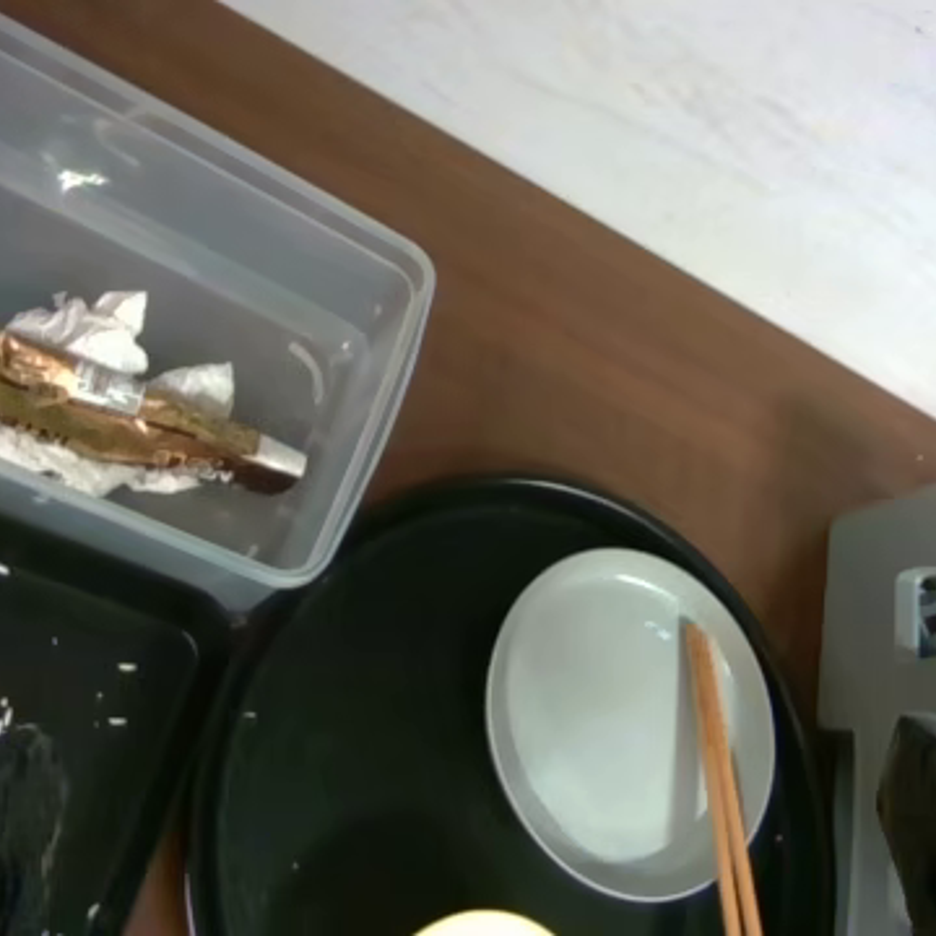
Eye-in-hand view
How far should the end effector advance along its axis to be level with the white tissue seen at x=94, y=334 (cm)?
29.9
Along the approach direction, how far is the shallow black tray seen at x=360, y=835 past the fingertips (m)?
0.216
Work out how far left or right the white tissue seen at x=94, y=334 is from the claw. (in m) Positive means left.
+0.176
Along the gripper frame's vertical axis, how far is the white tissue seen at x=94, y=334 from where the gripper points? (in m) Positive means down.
+0.040
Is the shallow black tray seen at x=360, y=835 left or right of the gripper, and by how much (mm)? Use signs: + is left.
+59
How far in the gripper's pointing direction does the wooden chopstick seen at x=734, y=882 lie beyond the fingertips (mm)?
236
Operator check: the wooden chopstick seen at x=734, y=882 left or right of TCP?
right
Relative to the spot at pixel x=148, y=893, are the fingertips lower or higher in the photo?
higher
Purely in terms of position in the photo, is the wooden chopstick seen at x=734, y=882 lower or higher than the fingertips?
lower
